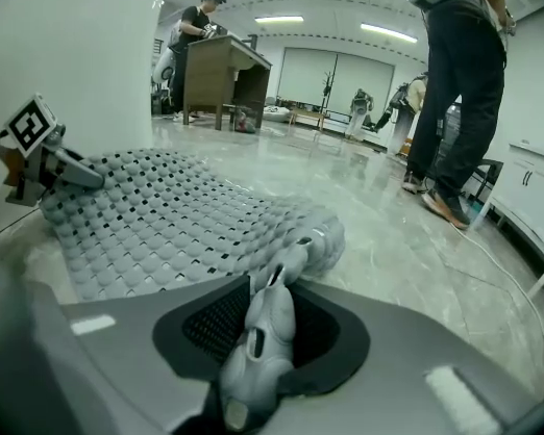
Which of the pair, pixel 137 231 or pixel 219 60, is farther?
pixel 219 60

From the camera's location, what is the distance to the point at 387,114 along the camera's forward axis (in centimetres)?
156.7

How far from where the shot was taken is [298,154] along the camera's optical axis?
0.790 m

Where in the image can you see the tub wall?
[66, 51]

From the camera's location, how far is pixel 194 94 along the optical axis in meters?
0.928

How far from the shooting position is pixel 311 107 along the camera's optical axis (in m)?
3.640

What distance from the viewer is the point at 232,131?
1101 mm

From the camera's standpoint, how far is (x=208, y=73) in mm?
821

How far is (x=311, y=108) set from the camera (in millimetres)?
3651

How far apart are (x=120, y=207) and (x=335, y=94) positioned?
478.8cm

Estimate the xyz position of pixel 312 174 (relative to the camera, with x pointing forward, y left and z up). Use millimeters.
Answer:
(559, -149, 158)

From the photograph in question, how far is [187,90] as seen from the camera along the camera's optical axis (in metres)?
0.916

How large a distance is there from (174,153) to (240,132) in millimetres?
963

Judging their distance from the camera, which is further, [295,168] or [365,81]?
[365,81]

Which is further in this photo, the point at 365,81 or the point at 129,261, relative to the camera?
the point at 365,81

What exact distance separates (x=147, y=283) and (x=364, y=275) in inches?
11.19

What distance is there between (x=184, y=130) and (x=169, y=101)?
8.347ft

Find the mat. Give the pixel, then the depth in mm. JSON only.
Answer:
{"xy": [157, 216], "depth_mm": 209}

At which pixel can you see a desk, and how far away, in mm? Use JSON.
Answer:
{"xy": [220, 73], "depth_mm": 813}

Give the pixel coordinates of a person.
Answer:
(461, 73)

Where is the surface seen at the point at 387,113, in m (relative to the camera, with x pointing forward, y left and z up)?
(1.562, -1.544, 1.322)
